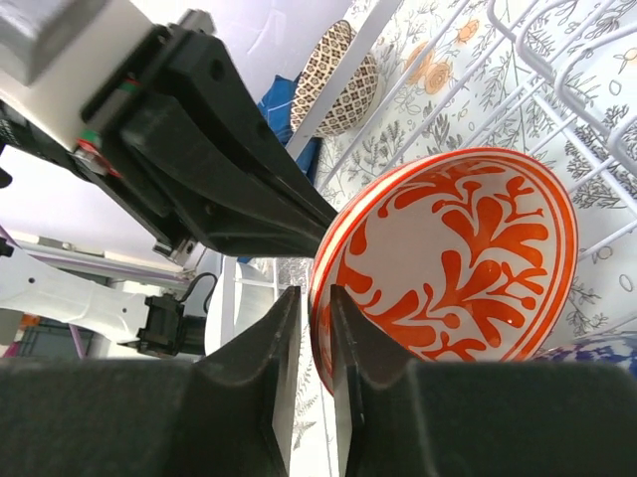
the spot at 129,247 distance to camera: 904 mm
straight-line distance the spot at 380,195 to the spot at 254,85: 591 mm
the spot at 380,195 vs the spot at 491,216 farther: The spot at 491,216
distance camera to the spot at 405,240: 166 mm
